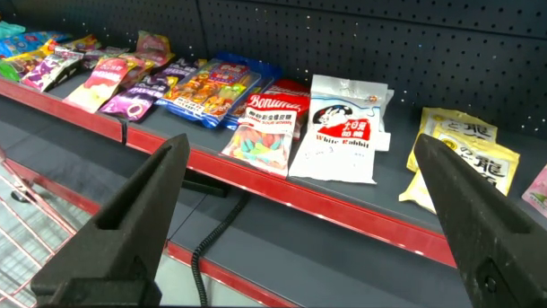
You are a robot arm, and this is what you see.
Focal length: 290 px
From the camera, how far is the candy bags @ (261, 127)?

I'd estimate 54.5 cm.

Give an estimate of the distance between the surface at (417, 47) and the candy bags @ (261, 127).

I'd say 33.3 cm.

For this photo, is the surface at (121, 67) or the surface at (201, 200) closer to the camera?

That's the surface at (121, 67).

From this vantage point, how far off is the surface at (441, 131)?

About 52.0 cm.

